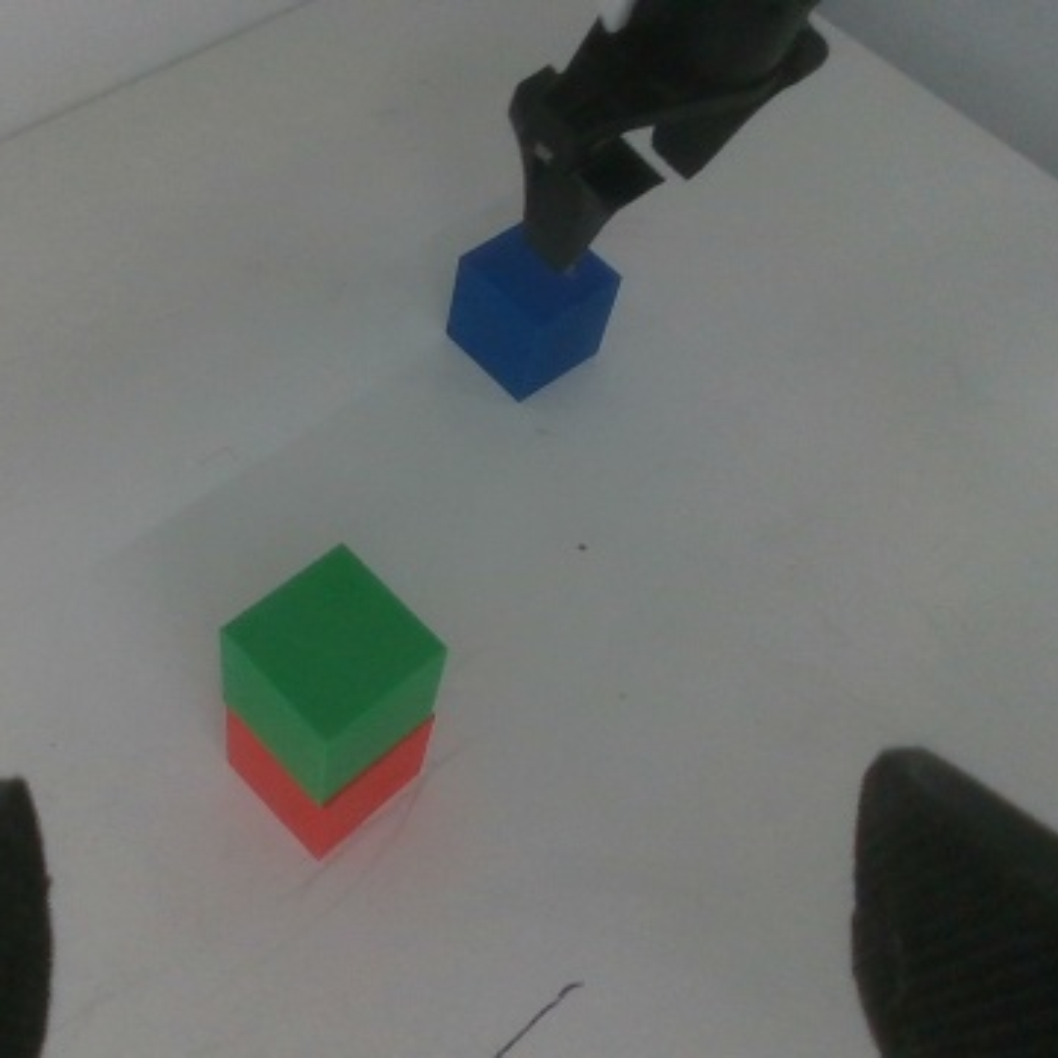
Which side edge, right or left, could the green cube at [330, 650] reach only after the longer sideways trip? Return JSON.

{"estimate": "right"}

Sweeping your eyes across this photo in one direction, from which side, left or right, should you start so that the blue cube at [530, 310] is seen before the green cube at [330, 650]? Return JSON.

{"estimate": "right"}

